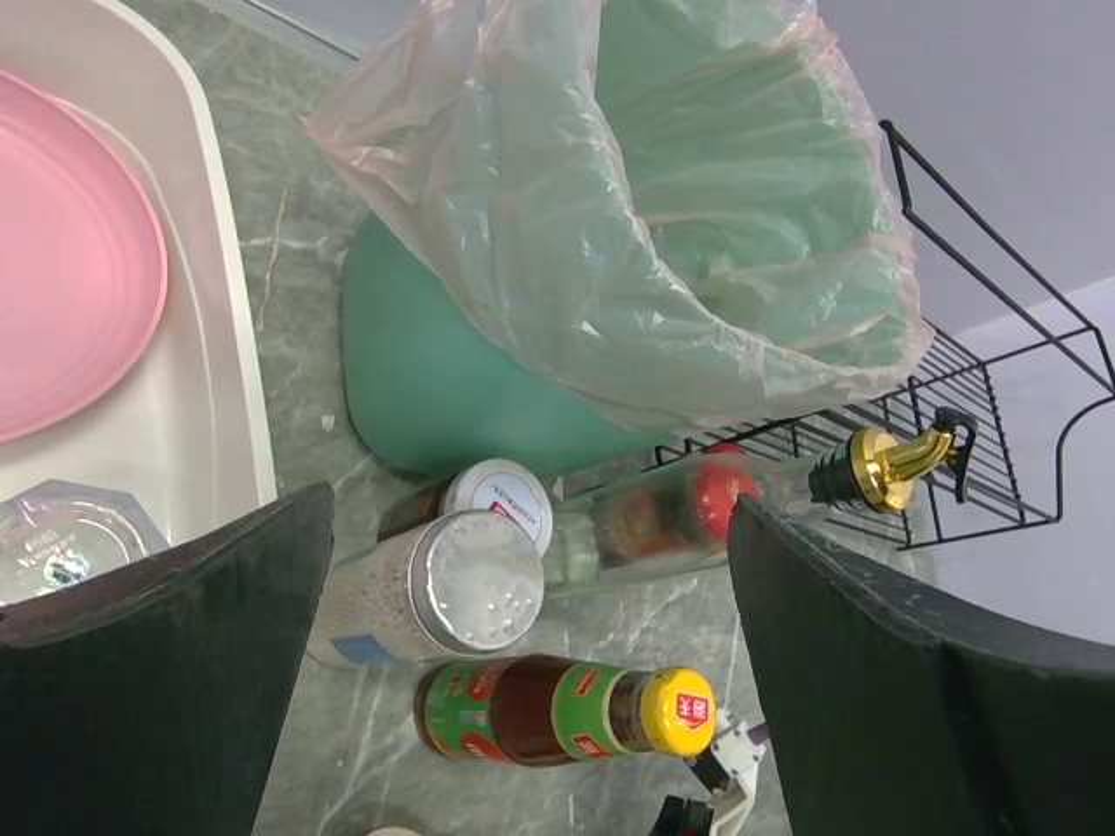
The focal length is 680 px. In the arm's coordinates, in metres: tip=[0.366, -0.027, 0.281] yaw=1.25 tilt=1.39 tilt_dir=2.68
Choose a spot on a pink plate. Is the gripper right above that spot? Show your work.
Pink plate: at (82, 253)
Spot straight below the gripper: (221, 638)
Offset right in the picture ~ -0.111 m
Offset up in the picture ~ 0.180 m
Picture right, in the arm's axes = (cos(yaw), sin(yaw)) = (cos(1.25), sin(1.25)) = (0.315, 0.949)
Picture up, in the arm's axes = (-sin(yaw), cos(yaw)) = (-0.949, 0.315)
Move = offset right * picture right + offset up * picture up = -0.111 * (0.315, 0.949) + 0.180 * (-0.949, 0.315) = (-0.206, -0.049) m
Target = tip + move = (0.366, -0.027) + (-0.206, -0.049) = (0.160, -0.076) m
Distance to move = sqrt((-0.206)**2 + (-0.049)**2) = 0.212 m
Lined up (within 0.02 m)? 0.212 >= 0.02, so no
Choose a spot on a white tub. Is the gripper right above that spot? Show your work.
White tub: at (176, 436)
Spot straight below the gripper: (221, 638)
Offset right in the picture ~ -0.046 m
Offset up in the picture ~ 0.093 m
Picture right, in the arm's axes = (cos(yaw), sin(yaw)) = (cos(1.25), sin(1.25)) = (0.315, 0.949)
Picture up, in the arm's axes = (-sin(yaw), cos(yaw)) = (-0.949, 0.315)
Move = offset right * picture right + offset up * picture up = -0.046 * (0.315, 0.949) + 0.093 * (-0.949, 0.315) = (-0.103, -0.014) m
Target = tip + move = (0.366, -0.027) + (-0.103, -0.014) = (0.263, -0.041) m
Distance to move = sqrt((-0.103)**2 + (-0.014)**2) = 0.104 m
Lined up (within 0.02 m)? 0.104 >= 0.02, so no
